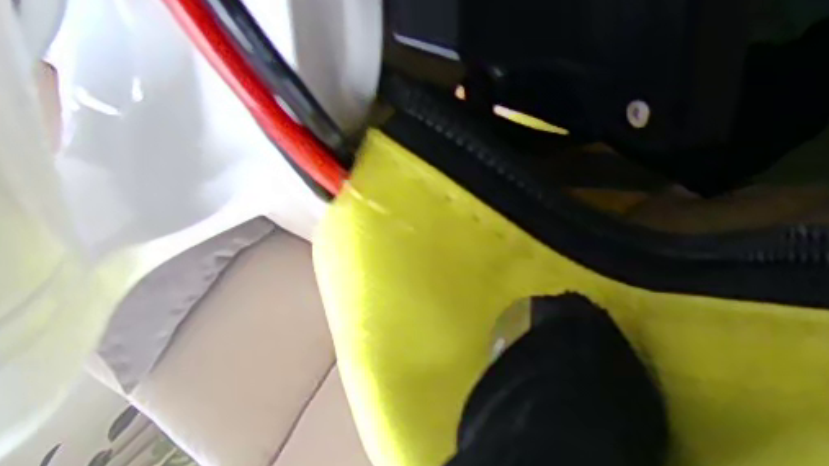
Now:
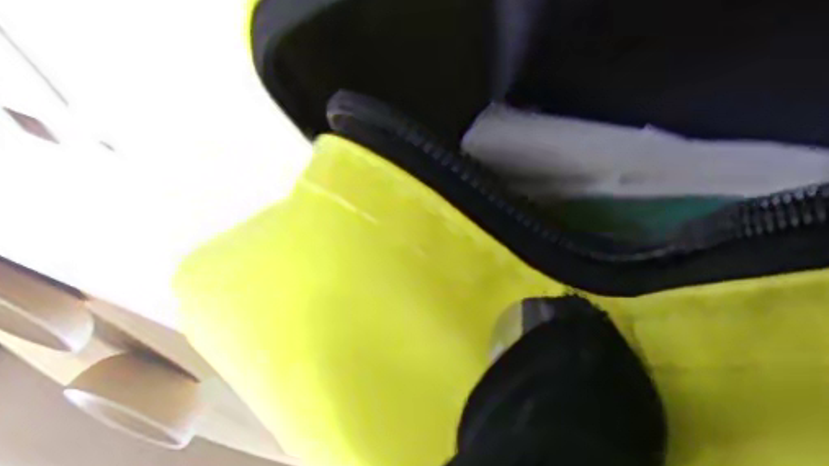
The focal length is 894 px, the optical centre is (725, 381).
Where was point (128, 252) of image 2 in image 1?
out of view
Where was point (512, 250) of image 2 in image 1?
moved
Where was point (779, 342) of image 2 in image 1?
moved
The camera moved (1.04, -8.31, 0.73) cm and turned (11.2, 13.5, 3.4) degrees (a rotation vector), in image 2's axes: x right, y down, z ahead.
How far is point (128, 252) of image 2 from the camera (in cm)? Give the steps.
In image 1: out of view, so can't triangulate
Depth by eye ≈ 56.5 cm
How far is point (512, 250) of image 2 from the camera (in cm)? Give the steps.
In image 1: it moved, so can't triangulate
Depth by eye ≈ 11.9 cm
